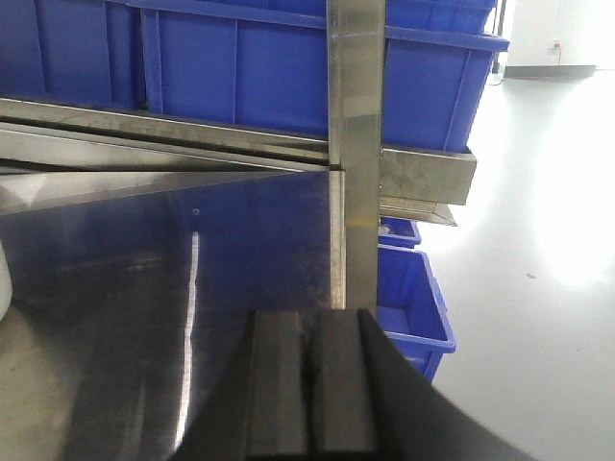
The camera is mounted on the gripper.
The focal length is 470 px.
steel post position in the image - (356, 144)
